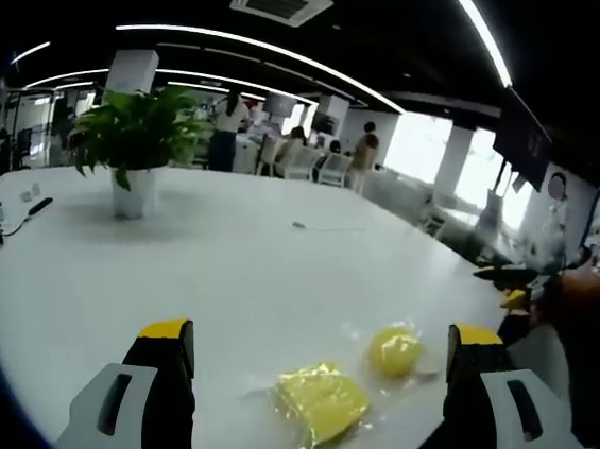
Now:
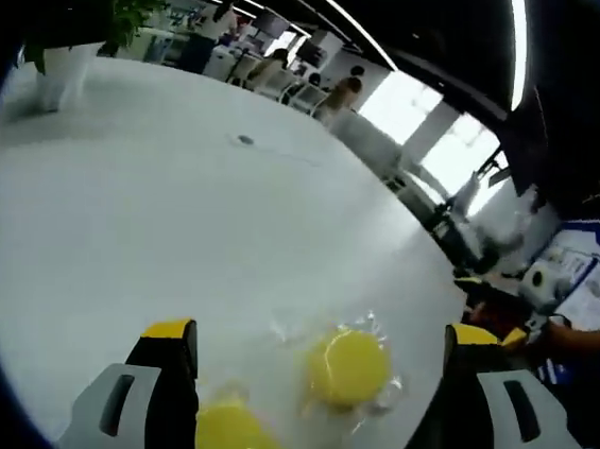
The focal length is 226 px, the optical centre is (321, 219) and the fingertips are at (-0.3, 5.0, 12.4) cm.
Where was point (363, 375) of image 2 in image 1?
[402, 353]
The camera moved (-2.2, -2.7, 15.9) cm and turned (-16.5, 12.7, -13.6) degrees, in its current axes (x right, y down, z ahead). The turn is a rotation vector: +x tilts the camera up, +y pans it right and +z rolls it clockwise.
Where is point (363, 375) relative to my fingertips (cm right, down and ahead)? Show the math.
In image 1: (402, 353)
Lens distortion: significant, but it mostly cancels in the depth
Without the rotation = (402, 353) rotated by (16.5, -12.7, 13.6) degrees = (322, 280)
Parallax in y = 280 − 375 = -95 px
Pixels from centre = 280 − 219 = 61 px
Depth = (focal length × move down − pixels from centre × move ahead) / parallax = (226 × (-2.7) − 61 × 15.9) / (-95) = (-610.2 − 969.9) / (-95) = -1580.1 / (-95) = 16.6 cm
Right of the camera ≈ 3.8 cm
Down from the camera ≈ 14.1 cm
Offset = (right, down, depth) − fingertips = (3.8, 14.1, 16.6) − (-0.3, 5.0, 12.4) = (4.1, 9.1, 4.2) cm
Would closing now pinch that exact spot? no
